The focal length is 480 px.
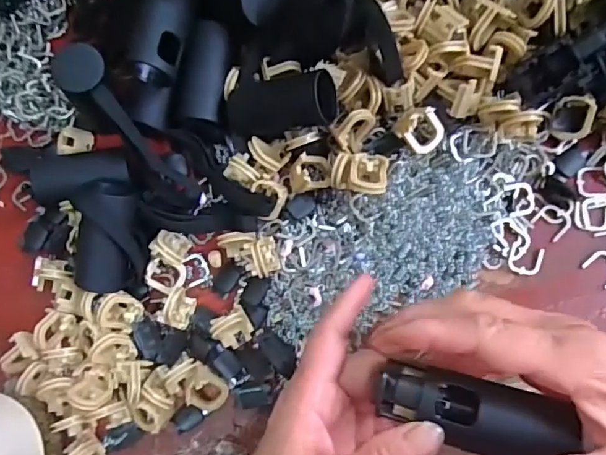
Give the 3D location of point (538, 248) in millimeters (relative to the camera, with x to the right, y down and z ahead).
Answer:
(137, 13, 291)

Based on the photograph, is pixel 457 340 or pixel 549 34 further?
pixel 549 34

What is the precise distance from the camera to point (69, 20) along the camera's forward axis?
34.8 centimetres

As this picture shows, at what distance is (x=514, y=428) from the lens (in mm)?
191

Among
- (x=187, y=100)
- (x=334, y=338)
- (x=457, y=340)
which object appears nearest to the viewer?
(x=457, y=340)

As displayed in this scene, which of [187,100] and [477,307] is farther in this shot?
[187,100]

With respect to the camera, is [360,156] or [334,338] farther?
[360,156]

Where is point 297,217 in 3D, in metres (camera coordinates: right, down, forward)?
(-0.004, -0.006, 0.298)

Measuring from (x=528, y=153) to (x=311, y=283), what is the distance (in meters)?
0.151

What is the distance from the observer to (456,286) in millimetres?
285

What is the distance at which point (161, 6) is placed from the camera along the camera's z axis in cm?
27.5

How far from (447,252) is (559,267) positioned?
6.6 centimetres

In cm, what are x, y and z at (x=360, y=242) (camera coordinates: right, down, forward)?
(3.4, 1.0, 29.1)

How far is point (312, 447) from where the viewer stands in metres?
0.203

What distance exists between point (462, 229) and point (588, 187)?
3.09 inches

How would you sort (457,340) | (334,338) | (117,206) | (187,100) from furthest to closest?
(187,100) → (117,206) → (334,338) → (457,340)

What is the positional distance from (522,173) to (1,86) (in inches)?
13.77

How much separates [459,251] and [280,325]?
11.4 cm

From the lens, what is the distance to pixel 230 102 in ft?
0.984

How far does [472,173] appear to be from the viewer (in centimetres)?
29.6

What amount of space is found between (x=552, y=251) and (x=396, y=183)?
0.325ft

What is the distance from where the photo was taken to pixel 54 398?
28.8 cm

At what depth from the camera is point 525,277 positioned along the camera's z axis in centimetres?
28.9
